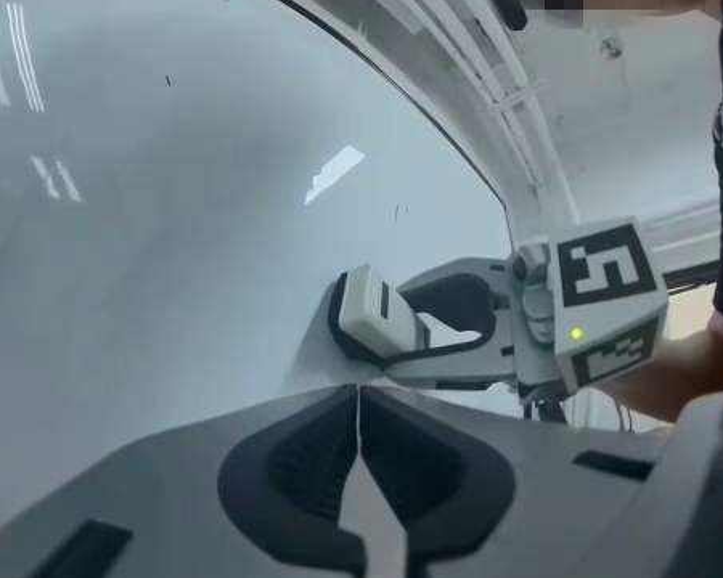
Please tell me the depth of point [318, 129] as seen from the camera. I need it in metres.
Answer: Approximately 0.211 m
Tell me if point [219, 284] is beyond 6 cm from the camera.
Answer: Yes
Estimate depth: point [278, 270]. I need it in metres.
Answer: Approximately 0.168 m
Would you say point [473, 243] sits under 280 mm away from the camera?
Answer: No
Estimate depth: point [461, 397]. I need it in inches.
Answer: Approximately 12.5 in
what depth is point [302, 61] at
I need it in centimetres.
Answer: Approximately 20.8 cm
